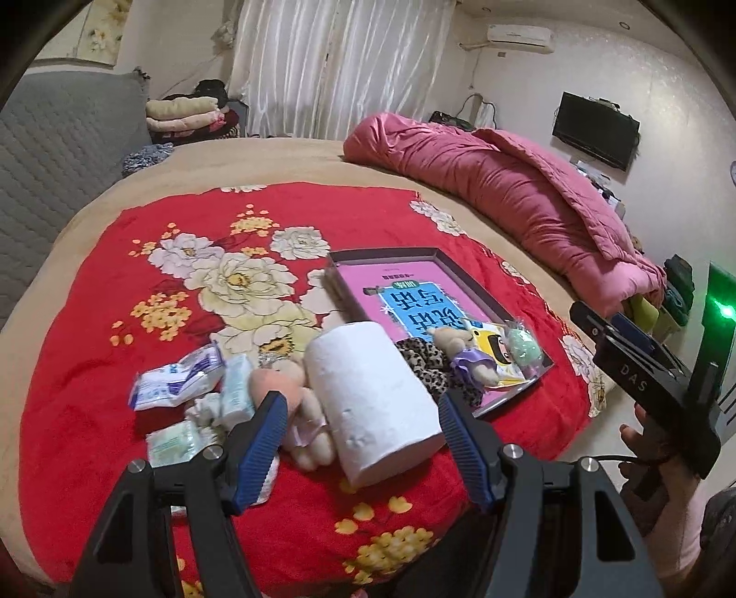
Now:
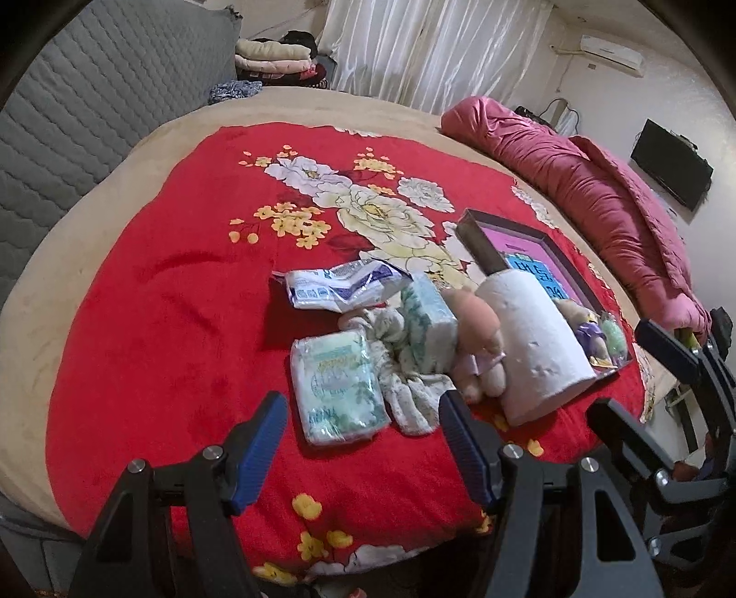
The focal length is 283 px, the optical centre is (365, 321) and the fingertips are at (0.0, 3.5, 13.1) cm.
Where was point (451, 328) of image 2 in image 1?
[245, 414]
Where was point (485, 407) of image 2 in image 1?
[324, 474]
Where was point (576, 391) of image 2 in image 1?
[427, 447]
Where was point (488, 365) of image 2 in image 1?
[310, 436]
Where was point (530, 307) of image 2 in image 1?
[346, 372]
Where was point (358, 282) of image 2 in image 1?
[186, 376]
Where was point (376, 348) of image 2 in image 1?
[205, 434]
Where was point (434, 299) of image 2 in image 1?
[235, 386]
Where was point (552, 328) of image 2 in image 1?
[372, 391]
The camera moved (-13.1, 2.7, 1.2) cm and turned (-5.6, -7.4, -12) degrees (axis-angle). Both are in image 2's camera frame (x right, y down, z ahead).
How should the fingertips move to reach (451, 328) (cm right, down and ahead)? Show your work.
Same point in image 1: (245, 414)
Lens distortion: too large to triangulate
Depth ≈ 18.8 cm
Right of the camera ≈ 5.9 cm
Down from the camera ≈ 0.5 cm
From the fingertips = (right, down, depth) − fingertips = (5.9, 0.5, 18.8) − (0.0, 3.5, 13.1) = (5.9, -3.0, 5.7) cm
Between the fingers? no
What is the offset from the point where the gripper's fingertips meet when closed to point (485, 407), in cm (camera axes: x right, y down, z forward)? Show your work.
Same point in image 1: (324, 474)
Lens distortion: too large to triangulate
Depth ≈ 22.0 cm
Right of the camera ≈ 10.4 cm
Down from the camera ≈ 7.4 cm
From the fingertips = (right, down, depth) − fingertips = (10.4, 7.4, 22.0) − (0.0, 3.5, 13.1) = (10.4, 3.9, 8.9) cm
Between the fingers? no
